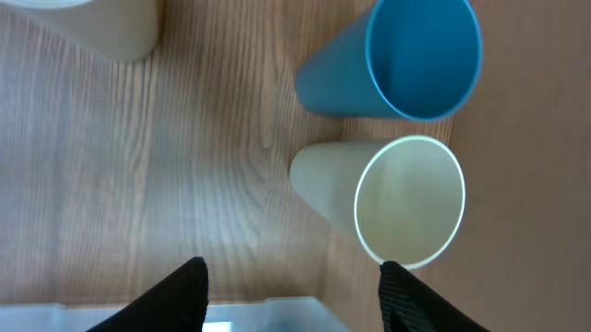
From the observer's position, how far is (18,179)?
0.869ft

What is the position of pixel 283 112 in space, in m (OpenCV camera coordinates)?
(-0.015, -0.061, 0.338)

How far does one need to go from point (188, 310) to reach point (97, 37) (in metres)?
0.190

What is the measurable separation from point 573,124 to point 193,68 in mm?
373

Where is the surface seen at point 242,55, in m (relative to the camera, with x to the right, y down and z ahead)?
(-0.057, -0.118, 0.317)

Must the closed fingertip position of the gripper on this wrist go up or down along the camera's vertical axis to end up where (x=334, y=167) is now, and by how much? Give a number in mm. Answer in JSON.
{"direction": "up", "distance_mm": 33}

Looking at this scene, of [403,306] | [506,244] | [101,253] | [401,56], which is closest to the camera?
[403,306]

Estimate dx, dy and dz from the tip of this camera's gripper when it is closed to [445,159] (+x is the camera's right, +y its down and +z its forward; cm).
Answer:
(10.6, -3.9, 11.4)

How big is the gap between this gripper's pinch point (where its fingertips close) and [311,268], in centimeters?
29.4

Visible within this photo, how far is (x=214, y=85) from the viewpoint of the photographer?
311 mm

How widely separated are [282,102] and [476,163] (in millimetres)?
256

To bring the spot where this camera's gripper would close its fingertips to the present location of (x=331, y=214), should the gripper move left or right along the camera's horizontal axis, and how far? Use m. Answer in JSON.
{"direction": "right", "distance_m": 0.028}

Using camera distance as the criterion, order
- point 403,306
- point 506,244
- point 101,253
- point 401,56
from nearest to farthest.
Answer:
point 403,306, point 401,56, point 101,253, point 506,244

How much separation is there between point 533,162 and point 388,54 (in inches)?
7.69

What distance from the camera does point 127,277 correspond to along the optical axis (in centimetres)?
30.4

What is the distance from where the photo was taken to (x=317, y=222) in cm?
36.9

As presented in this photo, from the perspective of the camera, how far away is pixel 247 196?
33.6 cm

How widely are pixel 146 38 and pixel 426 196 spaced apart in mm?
261

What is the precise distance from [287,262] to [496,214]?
0.250 m

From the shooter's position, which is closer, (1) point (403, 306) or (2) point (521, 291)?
(1) point (403, 306)

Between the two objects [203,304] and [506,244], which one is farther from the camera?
[506,244]

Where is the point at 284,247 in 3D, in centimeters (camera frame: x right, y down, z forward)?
(-1.4, 9.6, 35.8)

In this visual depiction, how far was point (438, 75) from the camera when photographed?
23.0 centimetres

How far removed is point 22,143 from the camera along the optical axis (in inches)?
10.35

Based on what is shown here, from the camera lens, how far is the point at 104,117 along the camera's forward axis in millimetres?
281

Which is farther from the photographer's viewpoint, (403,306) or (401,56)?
(401,56)

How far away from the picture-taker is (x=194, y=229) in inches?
12.62
